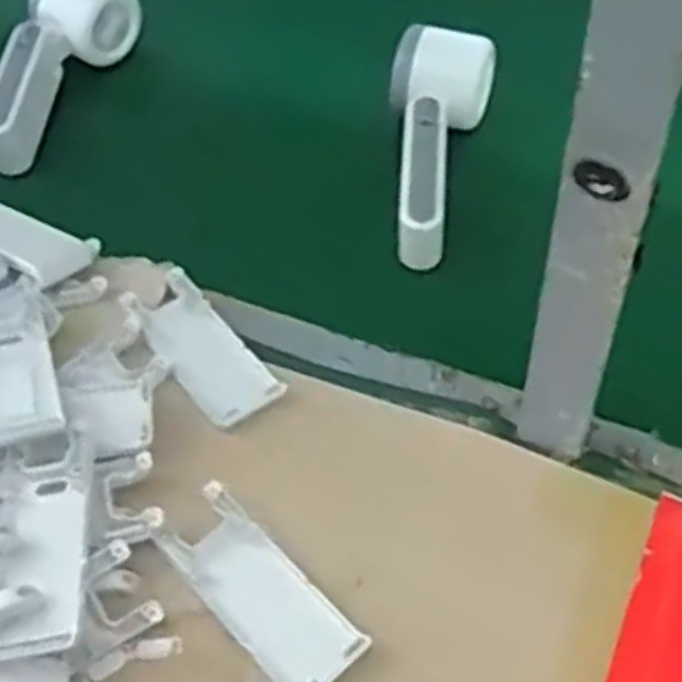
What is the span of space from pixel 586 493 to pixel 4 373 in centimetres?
28.2

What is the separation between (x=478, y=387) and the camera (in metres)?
0.516

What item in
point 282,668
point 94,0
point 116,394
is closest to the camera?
point 282,668

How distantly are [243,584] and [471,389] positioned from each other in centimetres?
15.5

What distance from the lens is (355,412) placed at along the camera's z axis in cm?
49.2

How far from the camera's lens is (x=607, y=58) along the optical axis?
0.308 meters

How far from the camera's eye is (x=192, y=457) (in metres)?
0.474

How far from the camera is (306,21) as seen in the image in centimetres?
104.6

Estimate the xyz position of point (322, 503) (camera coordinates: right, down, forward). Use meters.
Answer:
(-0.009, 0.074, 0.468)

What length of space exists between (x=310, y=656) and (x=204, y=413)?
13.0 centimetres

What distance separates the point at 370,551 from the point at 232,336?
0.452 ft

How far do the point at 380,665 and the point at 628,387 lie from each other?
1.263ft

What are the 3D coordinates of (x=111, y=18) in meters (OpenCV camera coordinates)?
(-0.156, -0.220, 0.676)

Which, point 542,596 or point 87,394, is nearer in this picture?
point 542,596

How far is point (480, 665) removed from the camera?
16.85 inches

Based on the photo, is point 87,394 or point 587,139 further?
point 87,394

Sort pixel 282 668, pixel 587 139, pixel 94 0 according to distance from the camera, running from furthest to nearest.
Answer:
pixel 94 0 > pixel 282 668 > pixel 587 139

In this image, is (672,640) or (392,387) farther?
(392,387)

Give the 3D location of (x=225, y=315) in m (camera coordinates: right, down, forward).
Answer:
(-0.061, -0.014, 0.538)

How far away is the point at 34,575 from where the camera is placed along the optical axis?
1.402 feet

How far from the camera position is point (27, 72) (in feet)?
2.089

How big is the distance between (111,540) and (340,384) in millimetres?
136

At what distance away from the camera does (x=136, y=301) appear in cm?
53.8
